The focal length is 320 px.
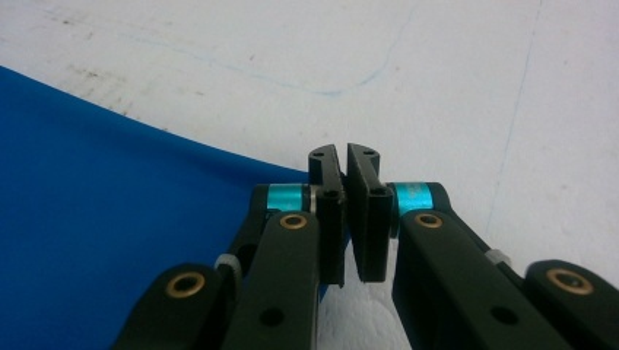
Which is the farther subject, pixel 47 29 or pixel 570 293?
pixel 47 29

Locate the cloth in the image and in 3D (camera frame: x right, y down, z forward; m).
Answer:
(110, 197), at (-0.091, 0.010, 0.144)

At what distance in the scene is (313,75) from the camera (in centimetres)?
18.2

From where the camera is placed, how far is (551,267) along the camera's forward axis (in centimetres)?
6.1

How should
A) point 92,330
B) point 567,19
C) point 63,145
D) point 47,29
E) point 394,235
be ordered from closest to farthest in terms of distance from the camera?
point 394,235, point 92,330, point 63,145, point 567,19, point 47,29

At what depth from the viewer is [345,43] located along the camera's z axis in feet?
0.64

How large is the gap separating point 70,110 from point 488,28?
249mm

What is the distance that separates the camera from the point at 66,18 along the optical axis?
0.23m

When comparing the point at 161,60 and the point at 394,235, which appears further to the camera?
the point at 161,60

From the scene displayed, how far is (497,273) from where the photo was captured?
0.190 ft

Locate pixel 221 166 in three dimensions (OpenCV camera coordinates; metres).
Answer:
(-0.041, -0.004, 0.150)

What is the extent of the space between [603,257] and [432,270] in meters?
0.11

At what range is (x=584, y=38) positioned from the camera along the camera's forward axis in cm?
18.3

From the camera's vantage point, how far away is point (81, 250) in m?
0.13

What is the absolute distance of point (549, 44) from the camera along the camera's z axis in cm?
18.3

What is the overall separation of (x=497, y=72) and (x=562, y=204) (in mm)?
82

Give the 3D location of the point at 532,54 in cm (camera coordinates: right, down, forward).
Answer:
(12.8, -6.9, 17.9)

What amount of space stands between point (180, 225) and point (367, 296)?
0.08 m
